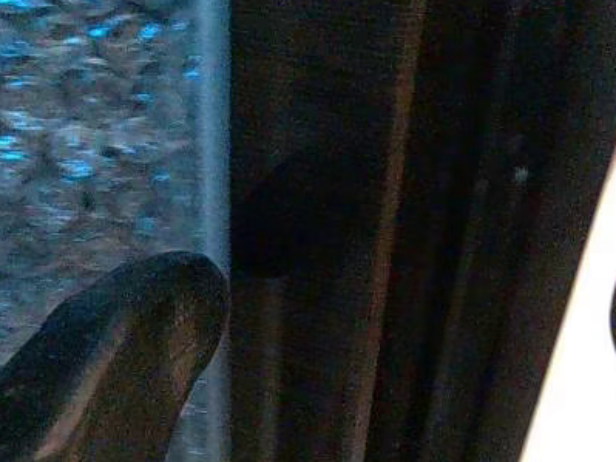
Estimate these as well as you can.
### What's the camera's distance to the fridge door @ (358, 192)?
112 millimetres.

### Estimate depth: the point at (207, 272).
96 millimetres.

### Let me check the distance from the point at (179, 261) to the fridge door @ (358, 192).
36 millimetres.

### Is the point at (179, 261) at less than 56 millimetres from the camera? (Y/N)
N.

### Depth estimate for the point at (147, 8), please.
99 millimetres.

